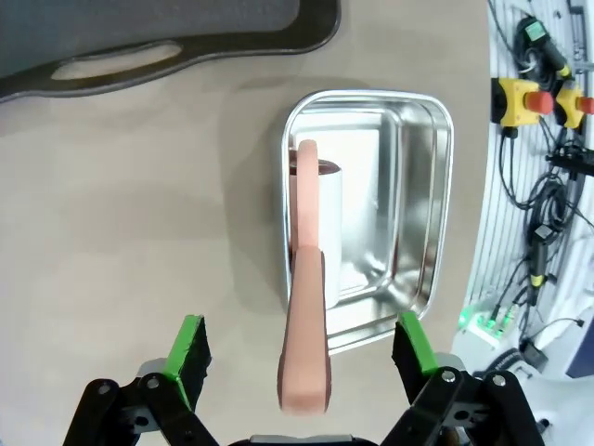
**If you stretched a string from the surface at x=437, y=31 straight to the surface at x=417, y=189, how long would it be?**
14.7 cm.

**Which object lies further away from the lens, the surface at x=363, y=403 or the surface at x=223, y=260?**
The surface at x=363, y=403.

**whats closer to the camera the surface at x=340, y=303 or the surface at x=382, y=363**
The surface at x=340, y=303.

